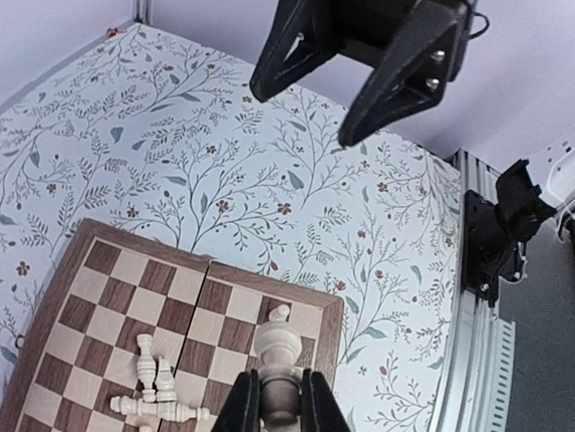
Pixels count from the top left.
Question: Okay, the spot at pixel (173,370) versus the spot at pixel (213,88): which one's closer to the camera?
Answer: The spot at pixel (173,370).

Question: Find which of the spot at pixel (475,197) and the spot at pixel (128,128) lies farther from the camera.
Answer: The spot at pixel (475,197).

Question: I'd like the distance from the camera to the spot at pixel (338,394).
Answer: Approx. 0.31 metres.

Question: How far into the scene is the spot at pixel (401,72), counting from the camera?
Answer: Approx. 0.14 metres.

